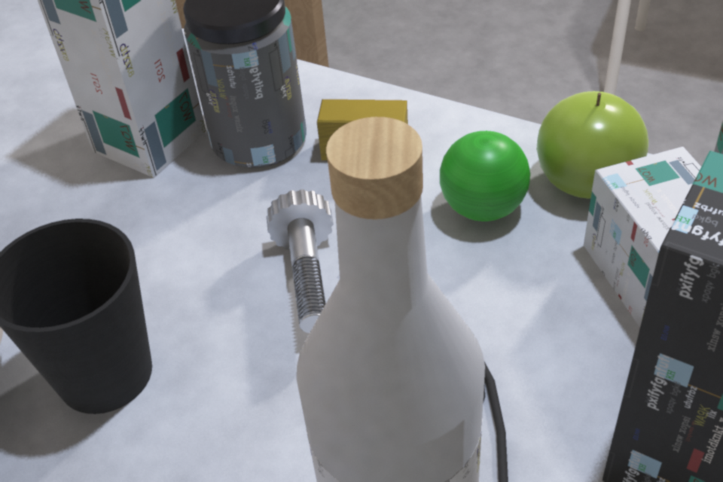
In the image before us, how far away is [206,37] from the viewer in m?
0.65

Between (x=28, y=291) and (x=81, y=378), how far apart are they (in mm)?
69

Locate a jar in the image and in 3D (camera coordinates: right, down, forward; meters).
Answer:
(246, 78), at (-0.085, -0.121, 0.670)

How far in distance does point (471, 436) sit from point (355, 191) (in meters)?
0.13

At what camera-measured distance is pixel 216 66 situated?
664 millimetres

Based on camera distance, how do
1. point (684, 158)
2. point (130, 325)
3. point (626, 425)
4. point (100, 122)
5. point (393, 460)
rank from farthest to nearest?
1. point (100, 122)
2. point (684, 158)
3. point (130, 325)
4. point (626, 425)
5. point (393, 460)

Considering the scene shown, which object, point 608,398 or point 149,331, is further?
point 149,331

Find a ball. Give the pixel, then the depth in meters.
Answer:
[484, 175], 0.632 meters

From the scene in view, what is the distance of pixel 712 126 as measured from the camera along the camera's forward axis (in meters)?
2.18

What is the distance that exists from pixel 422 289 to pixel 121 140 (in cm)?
47.3

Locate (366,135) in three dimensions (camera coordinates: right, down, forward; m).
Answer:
(0.002, -0.033, 0.285)

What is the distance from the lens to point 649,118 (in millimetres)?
2213

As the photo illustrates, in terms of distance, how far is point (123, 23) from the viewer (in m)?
0.65

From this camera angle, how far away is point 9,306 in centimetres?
54.8

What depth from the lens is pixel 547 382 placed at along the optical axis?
57.5 centimetres

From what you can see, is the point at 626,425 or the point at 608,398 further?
the point at 608,398

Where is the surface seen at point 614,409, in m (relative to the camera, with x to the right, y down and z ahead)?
(0.156, 0.104, 0.558)

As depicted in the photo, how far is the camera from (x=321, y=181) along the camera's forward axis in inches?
28.44

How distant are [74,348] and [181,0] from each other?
1723 mm
